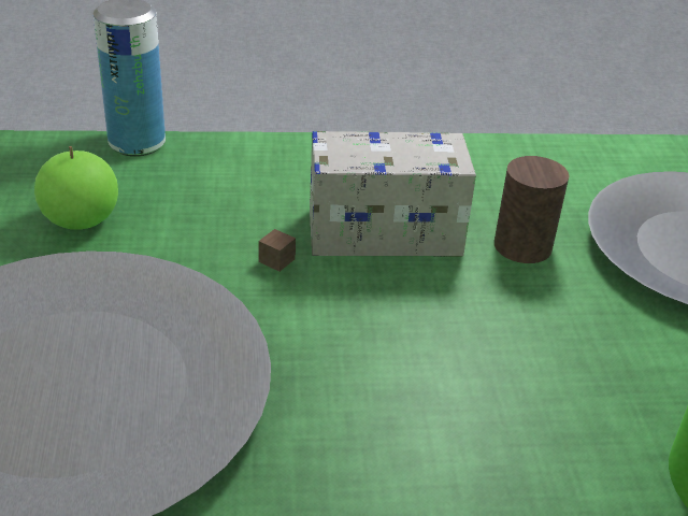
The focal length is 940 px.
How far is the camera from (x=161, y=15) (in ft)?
8.82

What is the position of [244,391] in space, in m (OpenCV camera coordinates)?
(-0.065, 0.088, 0.616)

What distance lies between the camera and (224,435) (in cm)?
58.5

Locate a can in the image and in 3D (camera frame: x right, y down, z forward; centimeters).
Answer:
[130, 75], at (-18.5, -15.8, 81.6)

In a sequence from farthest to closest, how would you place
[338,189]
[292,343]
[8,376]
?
[338,189] > [292,343] > [8,376]

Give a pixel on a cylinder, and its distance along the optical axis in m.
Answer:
[530, 209], 0.736 m

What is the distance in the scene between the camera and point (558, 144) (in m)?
0.93

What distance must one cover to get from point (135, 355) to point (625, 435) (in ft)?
1.10

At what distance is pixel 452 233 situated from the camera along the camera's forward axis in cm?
75.5

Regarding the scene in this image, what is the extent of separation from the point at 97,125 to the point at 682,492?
183.2cm

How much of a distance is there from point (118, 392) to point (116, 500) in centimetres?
9.6

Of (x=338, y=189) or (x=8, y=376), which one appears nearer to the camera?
(x=8, y=376)

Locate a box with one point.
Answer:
(389, 194)

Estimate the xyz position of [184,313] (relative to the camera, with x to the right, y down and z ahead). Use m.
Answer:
(-0.116, 0.040, 0.681)

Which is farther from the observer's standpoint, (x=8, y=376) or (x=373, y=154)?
(x=373, y=154)

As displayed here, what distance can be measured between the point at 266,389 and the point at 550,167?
0.982 ft

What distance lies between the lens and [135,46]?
80.2 centimetres

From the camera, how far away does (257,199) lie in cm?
82.2

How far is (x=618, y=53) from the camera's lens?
263.8cm

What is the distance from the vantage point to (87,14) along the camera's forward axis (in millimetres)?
2671
